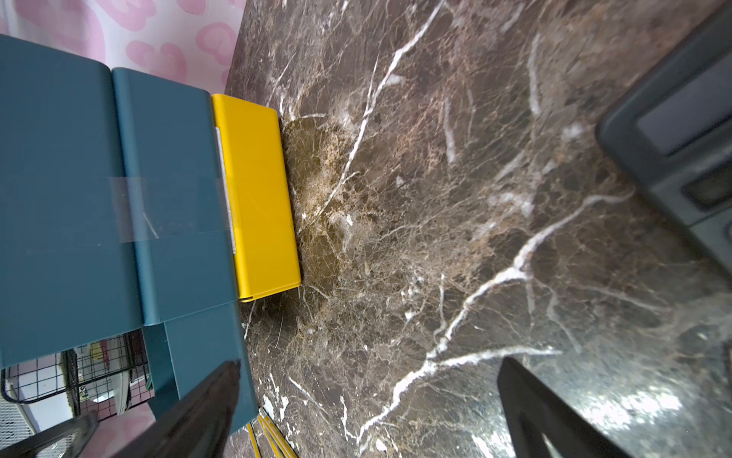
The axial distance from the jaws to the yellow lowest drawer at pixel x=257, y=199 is 198 mm.
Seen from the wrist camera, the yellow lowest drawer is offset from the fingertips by 116 mm to the left.
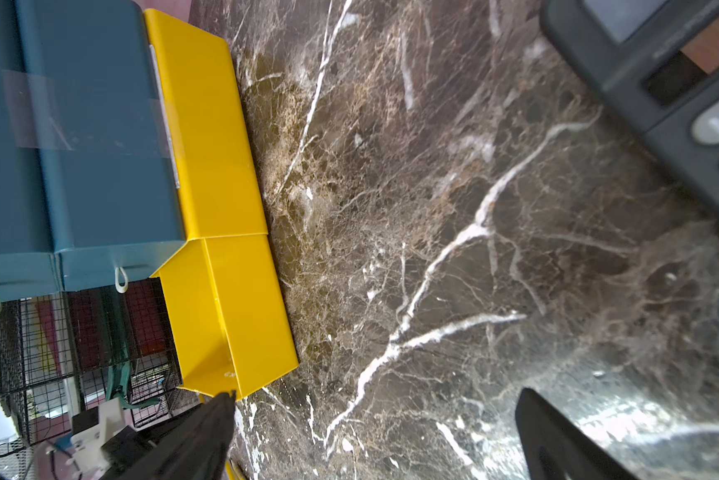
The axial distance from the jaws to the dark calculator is 32 mm.
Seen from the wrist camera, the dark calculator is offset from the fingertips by 93 mm to the right.
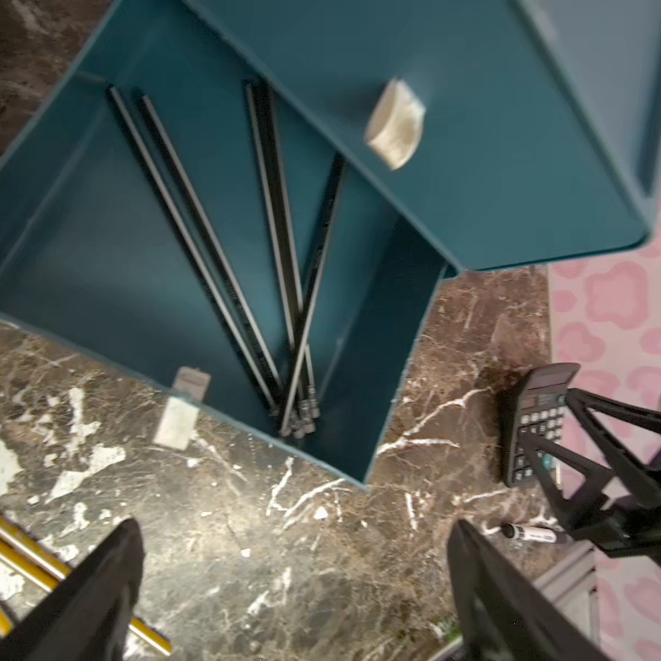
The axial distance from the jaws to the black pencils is 156 mm.
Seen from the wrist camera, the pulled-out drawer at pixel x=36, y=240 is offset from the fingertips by 121 mm to the left.
